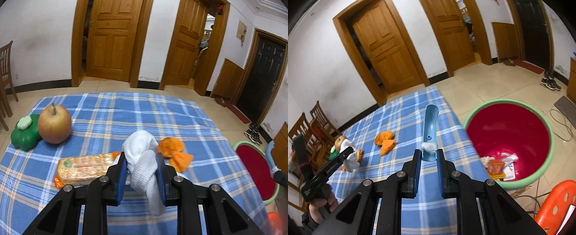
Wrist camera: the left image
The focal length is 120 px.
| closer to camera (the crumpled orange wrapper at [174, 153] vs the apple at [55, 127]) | The apple. |
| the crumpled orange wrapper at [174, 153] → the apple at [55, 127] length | 20.4 cm. |
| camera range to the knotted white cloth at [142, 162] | 9.6 cm. |
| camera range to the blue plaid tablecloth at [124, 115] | 28.2 cm. |
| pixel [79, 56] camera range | 146.0 cm. |
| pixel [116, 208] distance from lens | 12.2 cm. |
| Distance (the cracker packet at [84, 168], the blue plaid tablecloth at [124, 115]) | 16.2 cm. |
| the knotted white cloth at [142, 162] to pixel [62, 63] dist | 182.7 cm. |
